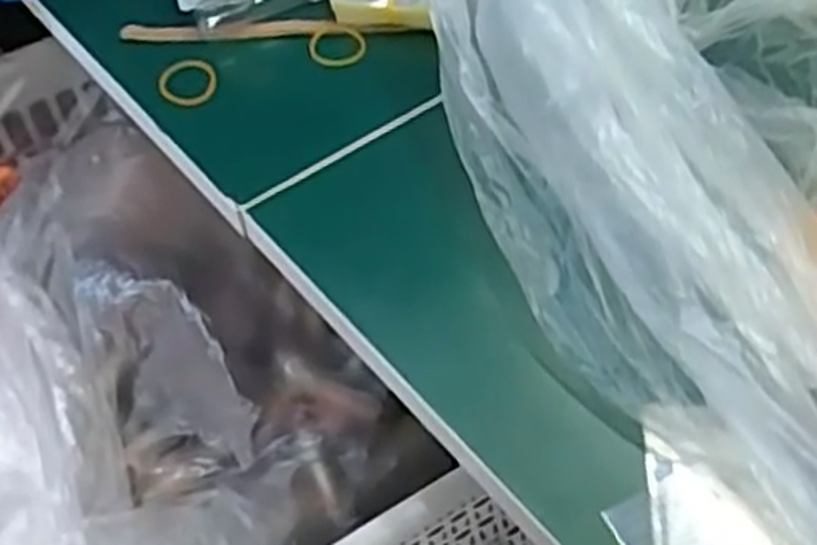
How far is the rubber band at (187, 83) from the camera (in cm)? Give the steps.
Endpoints: (156, 83), (218, 83)
Physical size ≈ 3.4 cm
Apparent size = 218 - 156 = 62 px
Focal length ≈ 960 px
Depth = focal length * physical size / apparent size = 960 * 3.4 / 62 = 52.6 cm
